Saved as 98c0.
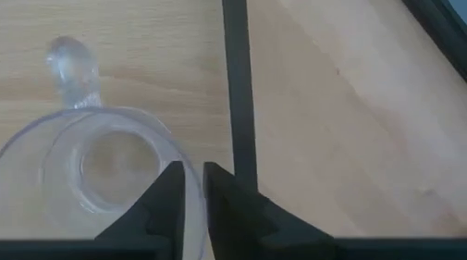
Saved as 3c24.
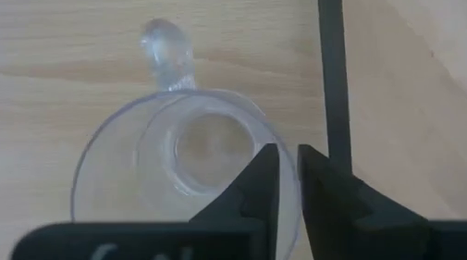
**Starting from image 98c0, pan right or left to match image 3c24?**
left

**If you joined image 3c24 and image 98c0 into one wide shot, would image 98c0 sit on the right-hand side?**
yes

